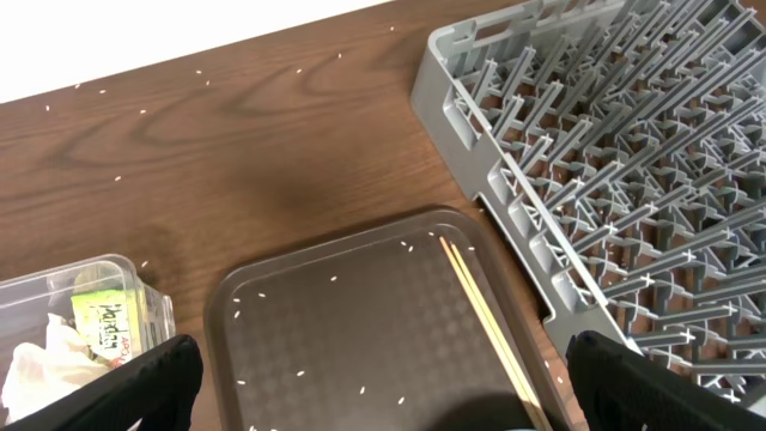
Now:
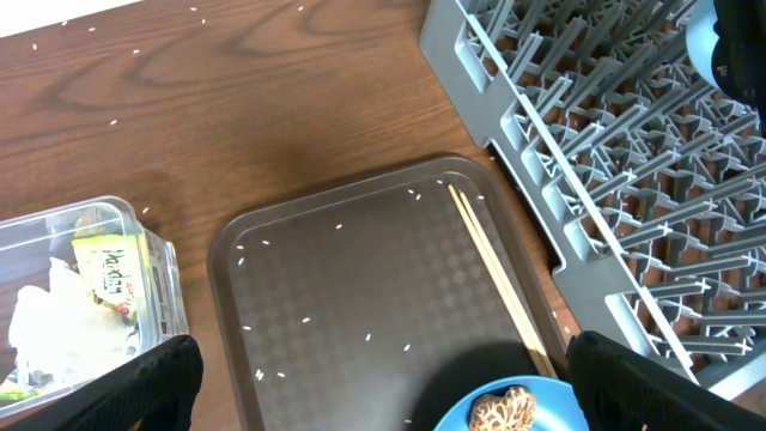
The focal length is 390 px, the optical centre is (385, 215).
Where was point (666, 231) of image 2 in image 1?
[648, 282]
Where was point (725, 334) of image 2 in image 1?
[717, 383]
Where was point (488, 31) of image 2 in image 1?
[474, 91]
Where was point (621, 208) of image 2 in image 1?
[607, 258]
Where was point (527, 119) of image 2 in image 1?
[512, 174]
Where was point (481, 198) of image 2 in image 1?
[472, 249]
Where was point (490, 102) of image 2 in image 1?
[477, 159]
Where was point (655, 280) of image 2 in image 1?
[643, 329]
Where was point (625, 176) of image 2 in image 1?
[607, 229]
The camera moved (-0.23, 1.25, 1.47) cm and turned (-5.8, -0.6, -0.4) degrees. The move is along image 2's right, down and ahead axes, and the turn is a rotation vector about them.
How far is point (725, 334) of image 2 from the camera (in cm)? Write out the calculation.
In image 1: (717, 383)
Lens distortion: small
Without the rotation = (717, 383) rotated by (5.8, 0.6, 0.4) degrees = (710, 341)
Shift in x = 710 - 725 = -15 px
Pixels from centre = 710 - 385 = 325 px
Depth = (focal length * move right - pixels from centre * move ahead) / shift = (390 * (-0.23) - 325 * 1.47) / (-15) = (-89.7 - 477.75) / (-15) = -567.45 / (-15) = 37.8 cm
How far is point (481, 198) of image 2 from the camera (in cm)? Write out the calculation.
In image 1: (472, 249)
Lens distortion: small
Without the rotation = (472, 249) rotated by (5.8, 0.6, 0.4) degrees = (476, 210)
Shift in y = 210 - 198 = 12 px
Pixels from centre = 210 - 215 = -5 px
Depth = (focal length * move down - pixels from centre * move ahead) / shift = (390 * 1.25 - (-5) * 1.47) / 12 = (487.5 - (-7.35)) / 12 = 494.85 / 12 = 41.2 cm
